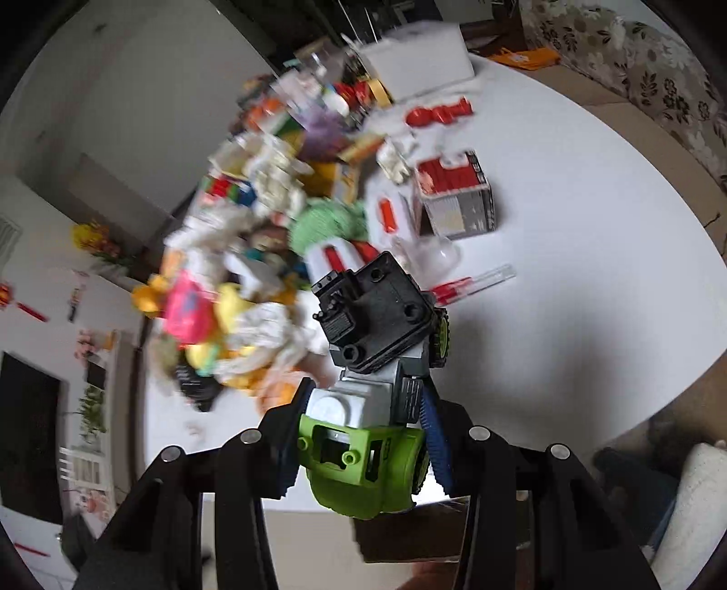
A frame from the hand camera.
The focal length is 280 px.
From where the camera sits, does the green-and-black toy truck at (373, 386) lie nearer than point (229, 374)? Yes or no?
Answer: Yes.
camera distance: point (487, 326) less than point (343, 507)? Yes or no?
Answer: No.
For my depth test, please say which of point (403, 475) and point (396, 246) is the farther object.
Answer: Of the two, point (403, 475) and point (396, 246), the farther is point (396, 246).
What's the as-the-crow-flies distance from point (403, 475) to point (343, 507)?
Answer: The direct distance between point (403, 475) and point (343, 507) works out to 24 mm.
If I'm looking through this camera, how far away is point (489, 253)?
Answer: Point (489, 253) has a depth from the camera of 201 mm.
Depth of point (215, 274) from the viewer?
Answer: From the lens, point (215, 274) is about 220 mm away.
